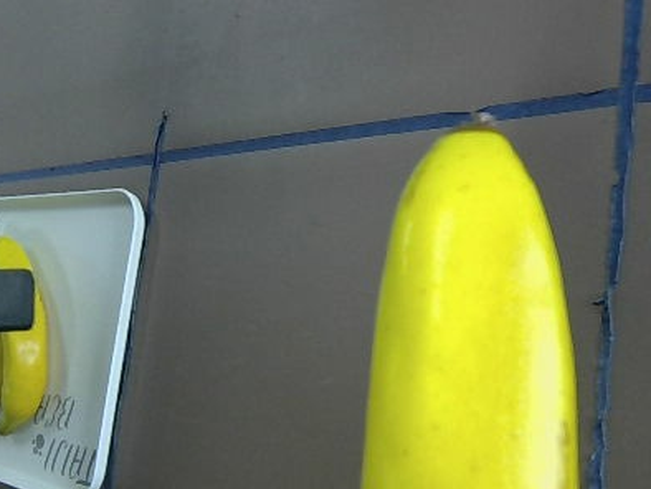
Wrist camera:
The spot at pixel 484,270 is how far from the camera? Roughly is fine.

approx. 133mm

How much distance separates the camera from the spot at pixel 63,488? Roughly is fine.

approx. 654mm

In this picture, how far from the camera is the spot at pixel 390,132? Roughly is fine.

approx. 504mm

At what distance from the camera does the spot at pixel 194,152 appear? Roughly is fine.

approx. 636mm

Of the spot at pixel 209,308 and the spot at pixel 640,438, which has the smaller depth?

the spot at pixel 640,438

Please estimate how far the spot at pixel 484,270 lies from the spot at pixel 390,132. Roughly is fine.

approx. 379mm

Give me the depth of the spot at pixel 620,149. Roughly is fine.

approx. 398mm

